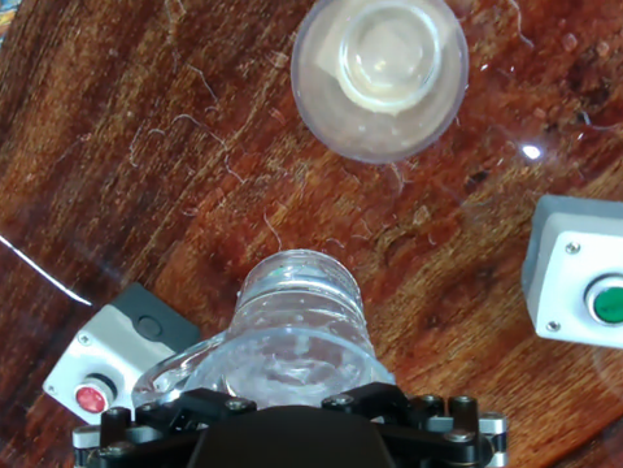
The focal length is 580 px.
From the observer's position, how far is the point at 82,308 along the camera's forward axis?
0.522m

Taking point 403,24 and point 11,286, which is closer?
point 403,24

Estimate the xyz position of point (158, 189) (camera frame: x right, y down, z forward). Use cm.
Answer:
(-12.1, -3.6, 46.4)

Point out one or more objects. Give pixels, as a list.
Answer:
- small cup (380, 76)

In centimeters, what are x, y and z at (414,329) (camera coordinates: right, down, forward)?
(8.2, 7.6, 46.8)

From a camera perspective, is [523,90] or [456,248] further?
[456,248]

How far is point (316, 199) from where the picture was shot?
443mm

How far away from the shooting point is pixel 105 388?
0.426m

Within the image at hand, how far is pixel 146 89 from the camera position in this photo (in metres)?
0.436

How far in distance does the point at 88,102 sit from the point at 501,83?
0.987ft

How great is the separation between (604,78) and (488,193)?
99 mm

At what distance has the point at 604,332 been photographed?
0.359 metres

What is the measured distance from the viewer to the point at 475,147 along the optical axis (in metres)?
0.408

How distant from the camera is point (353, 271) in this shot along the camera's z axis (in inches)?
18.09

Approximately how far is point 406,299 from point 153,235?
21.2cm

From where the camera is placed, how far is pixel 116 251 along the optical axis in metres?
0.493

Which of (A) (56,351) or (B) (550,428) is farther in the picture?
(A) (56,351)

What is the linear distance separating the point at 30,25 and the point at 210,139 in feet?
0.518
